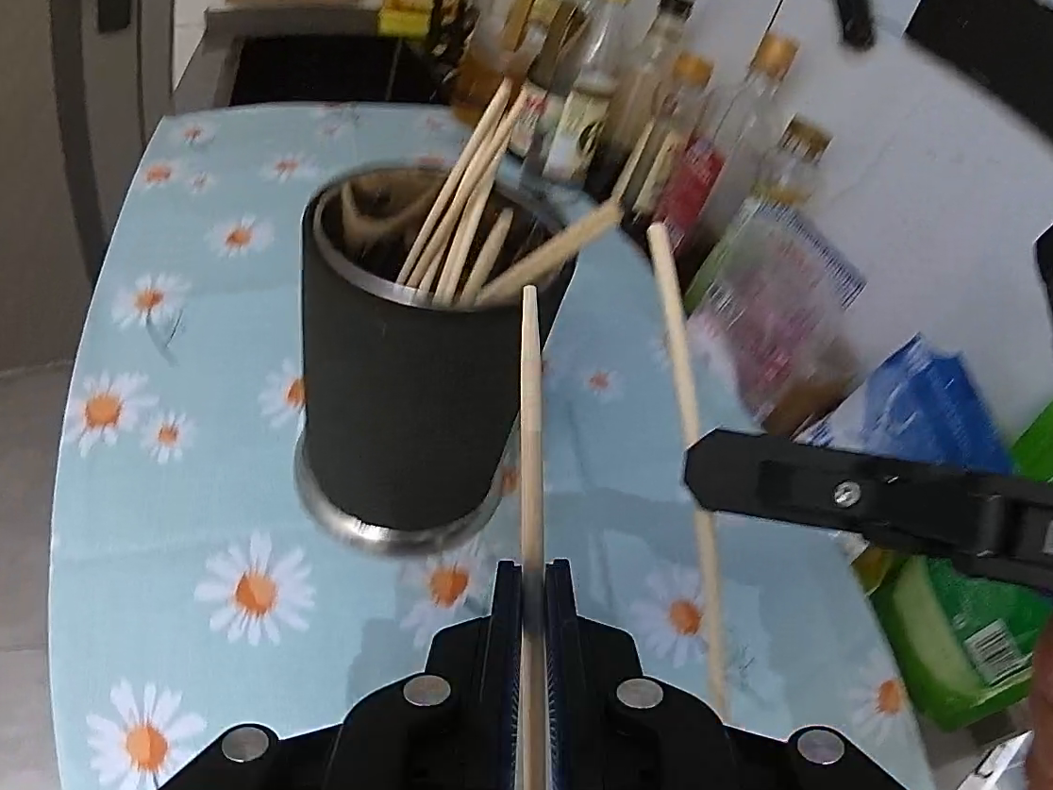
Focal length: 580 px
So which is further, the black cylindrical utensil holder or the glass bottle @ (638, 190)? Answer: The glass bottle.
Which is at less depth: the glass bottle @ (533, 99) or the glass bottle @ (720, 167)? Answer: The glass bottle @ (720, 167).
